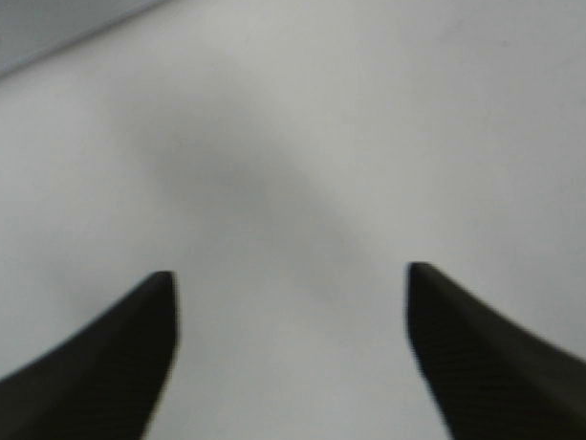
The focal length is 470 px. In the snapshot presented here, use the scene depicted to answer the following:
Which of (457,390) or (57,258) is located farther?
(57,258)

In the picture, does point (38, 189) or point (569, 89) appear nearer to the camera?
point (38, 189)

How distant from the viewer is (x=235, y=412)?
227mm

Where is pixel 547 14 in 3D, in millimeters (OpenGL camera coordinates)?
(164, 132, -301)

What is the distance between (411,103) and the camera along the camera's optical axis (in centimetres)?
27.2

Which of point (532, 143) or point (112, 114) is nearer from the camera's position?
point (112, 114)

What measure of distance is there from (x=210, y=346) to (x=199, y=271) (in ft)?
0.12

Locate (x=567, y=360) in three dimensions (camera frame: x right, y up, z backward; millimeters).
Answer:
(44, -22, -77)

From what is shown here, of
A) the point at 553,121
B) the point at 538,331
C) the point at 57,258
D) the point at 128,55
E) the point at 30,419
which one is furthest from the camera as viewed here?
the point at 553,121

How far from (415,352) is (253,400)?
0.433 ft

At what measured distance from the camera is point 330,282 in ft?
0.81

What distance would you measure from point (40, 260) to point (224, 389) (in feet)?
0.34

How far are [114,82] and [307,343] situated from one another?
164mm

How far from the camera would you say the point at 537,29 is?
298mm

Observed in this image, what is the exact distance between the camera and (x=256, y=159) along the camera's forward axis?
248 mm

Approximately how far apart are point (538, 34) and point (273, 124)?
0.605 feet

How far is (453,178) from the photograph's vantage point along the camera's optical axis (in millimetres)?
270

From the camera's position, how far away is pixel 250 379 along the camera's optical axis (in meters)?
0.23

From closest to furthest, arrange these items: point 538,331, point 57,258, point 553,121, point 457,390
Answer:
point 457,390
point 57,258
point 538,331
point 553,121

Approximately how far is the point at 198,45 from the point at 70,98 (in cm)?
7.1

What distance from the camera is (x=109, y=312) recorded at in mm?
98

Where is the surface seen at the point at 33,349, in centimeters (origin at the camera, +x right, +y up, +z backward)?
(-11.4, -5.7, -21.4)

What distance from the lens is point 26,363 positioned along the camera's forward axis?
21.3cm
